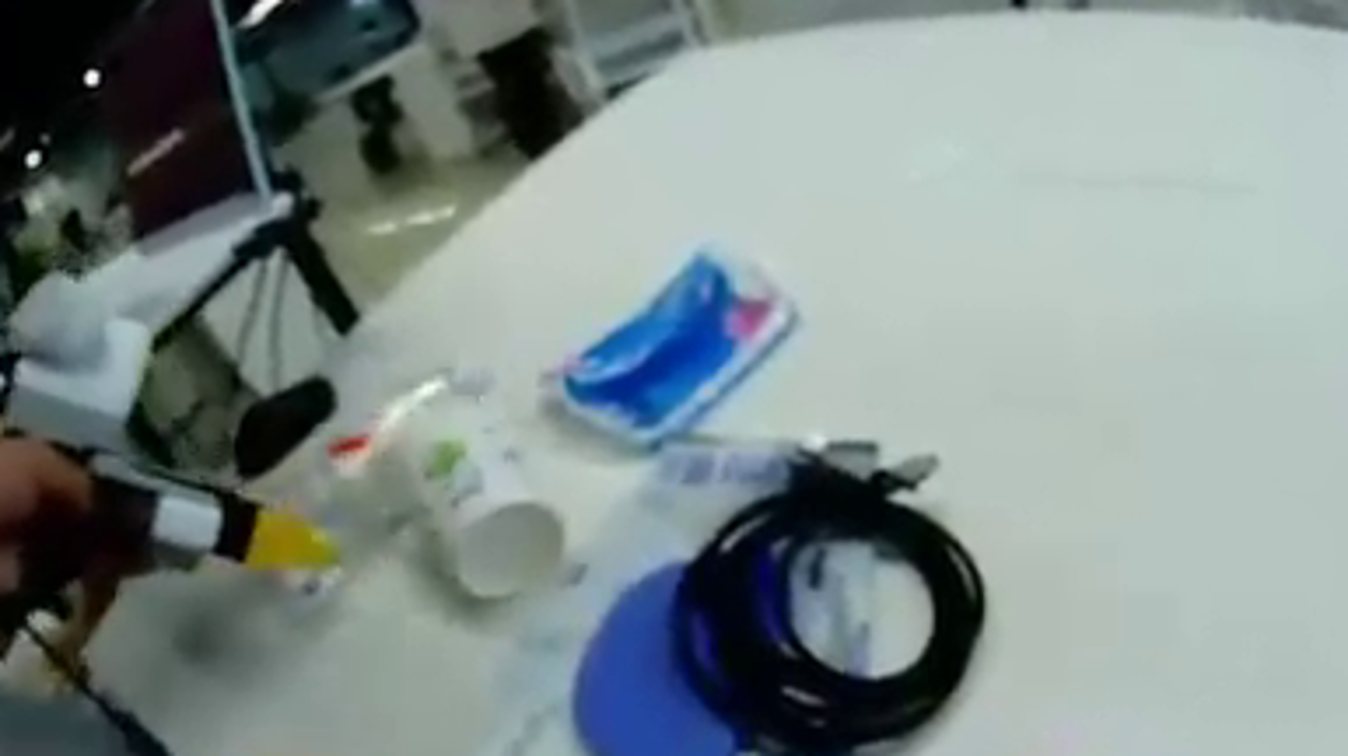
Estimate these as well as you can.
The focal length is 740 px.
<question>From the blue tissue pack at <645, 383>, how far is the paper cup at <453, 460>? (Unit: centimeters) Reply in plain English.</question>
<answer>Between the blue tissue pack at <645, 383> and the paper cup at <453, 460>, the distance is 12.0 centimeters.</answer>
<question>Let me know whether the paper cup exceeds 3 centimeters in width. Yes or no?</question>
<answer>yes</answer>
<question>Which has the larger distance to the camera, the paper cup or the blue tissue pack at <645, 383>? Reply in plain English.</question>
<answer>Comparing the paper cup with the blue tissue pack at <645, 383>, the object at greater depth is the blue tissue pack.</answer>
